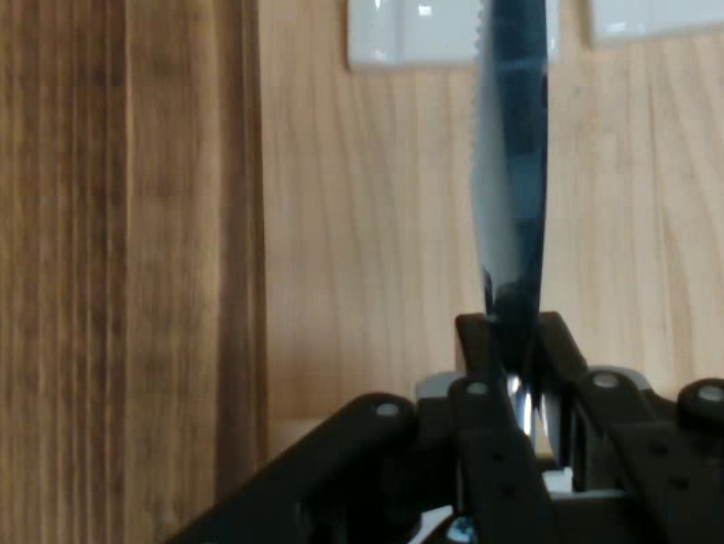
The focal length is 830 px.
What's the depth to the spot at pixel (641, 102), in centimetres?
39.1 cm
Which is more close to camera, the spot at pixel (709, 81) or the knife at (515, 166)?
the knife at (515, 166)
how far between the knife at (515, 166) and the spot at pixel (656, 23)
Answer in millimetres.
258 mm
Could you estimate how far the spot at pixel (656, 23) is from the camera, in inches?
15.0 in
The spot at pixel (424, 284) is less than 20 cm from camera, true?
no
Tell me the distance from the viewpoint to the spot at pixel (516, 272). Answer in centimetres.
17.7 cm
